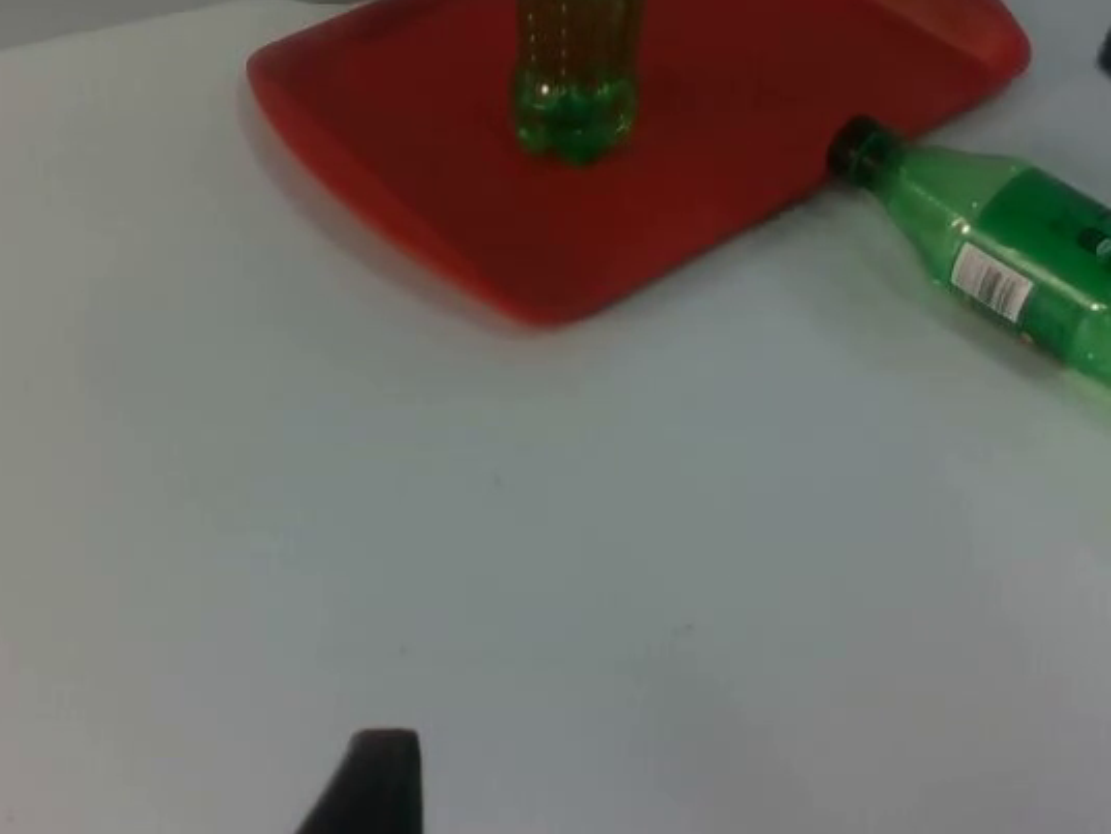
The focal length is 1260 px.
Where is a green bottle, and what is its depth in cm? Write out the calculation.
Location: (1002, 234)
Edge pixels: (954, 292), (1027, 165)
Size in the image = √((1027 − 954)² + (292 − 165)²) = 146 px
Real size ≈ 6.0 cm
Distance from the camera = focal length × real size / size in the image = 1260 × 6.0 / 146 = 51.8 cm
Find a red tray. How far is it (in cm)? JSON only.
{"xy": [768, 40], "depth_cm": 70.4}
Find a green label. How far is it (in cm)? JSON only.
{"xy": [1043, 234], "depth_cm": 52.0}
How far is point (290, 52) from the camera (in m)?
0.68
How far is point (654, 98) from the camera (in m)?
0.67
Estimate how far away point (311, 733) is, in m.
0.44
